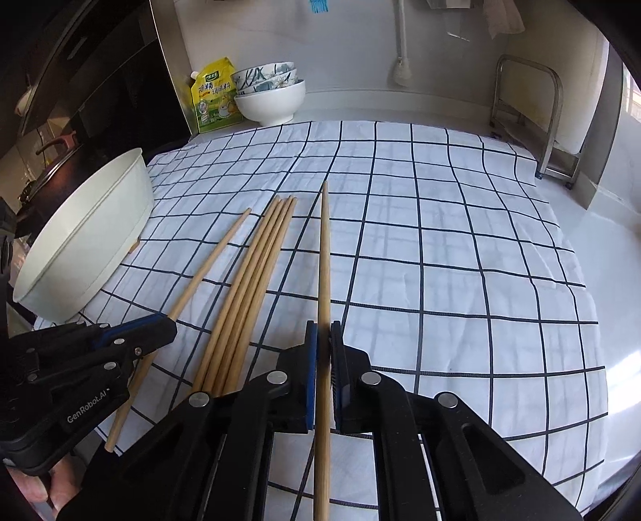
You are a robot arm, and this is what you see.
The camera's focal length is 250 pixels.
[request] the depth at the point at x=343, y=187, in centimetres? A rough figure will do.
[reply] Estimated at 23 centimetres.
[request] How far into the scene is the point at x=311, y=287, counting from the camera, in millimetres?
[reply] About 166 millimetres from the camera.
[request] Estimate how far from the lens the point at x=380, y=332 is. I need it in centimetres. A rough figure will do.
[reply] It's 14 centimetres away.
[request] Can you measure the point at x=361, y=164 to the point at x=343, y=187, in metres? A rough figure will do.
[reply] Somewhere around 0.05 metres.
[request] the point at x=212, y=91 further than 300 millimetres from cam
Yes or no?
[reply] Yes.
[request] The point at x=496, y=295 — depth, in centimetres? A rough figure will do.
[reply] 14 centimetres from the camera.
